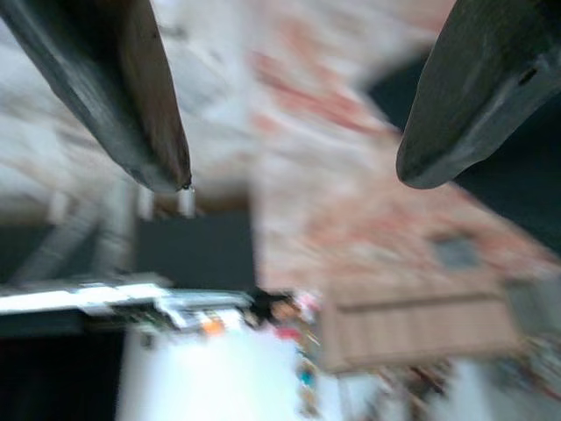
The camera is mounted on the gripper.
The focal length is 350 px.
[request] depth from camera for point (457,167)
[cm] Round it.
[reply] About 8 cm.
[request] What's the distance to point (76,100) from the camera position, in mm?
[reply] About 62 mm.
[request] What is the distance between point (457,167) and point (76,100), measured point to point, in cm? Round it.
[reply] About 8 cm.
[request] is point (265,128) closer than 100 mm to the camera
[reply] No.
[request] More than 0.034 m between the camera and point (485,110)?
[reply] Yes.
